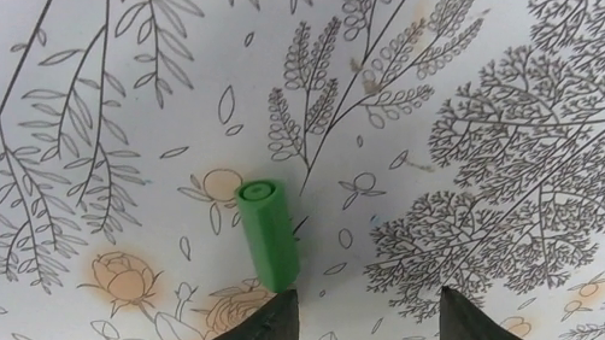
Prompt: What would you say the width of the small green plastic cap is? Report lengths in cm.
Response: 1.1 cm

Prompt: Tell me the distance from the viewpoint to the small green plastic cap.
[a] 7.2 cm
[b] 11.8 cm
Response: [b] 11.8 cm

